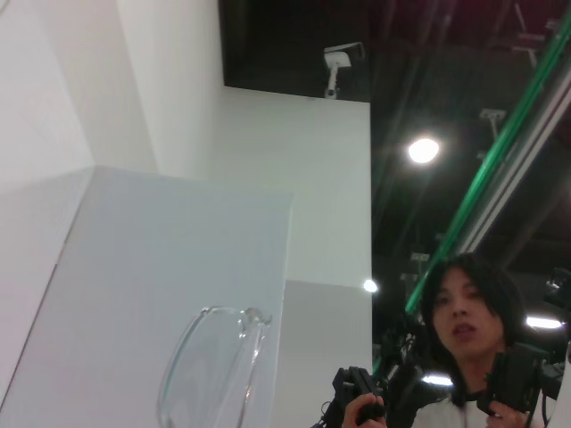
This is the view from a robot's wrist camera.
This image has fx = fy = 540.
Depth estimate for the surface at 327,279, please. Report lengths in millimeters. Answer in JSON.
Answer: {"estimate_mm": 2263}
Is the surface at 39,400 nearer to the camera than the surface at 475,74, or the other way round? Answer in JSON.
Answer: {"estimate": "surface at 39,400"}
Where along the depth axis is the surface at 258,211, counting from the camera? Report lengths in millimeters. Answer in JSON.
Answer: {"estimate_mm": 1053}
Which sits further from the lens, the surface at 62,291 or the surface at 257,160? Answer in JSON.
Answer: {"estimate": "surface at 257,160"}
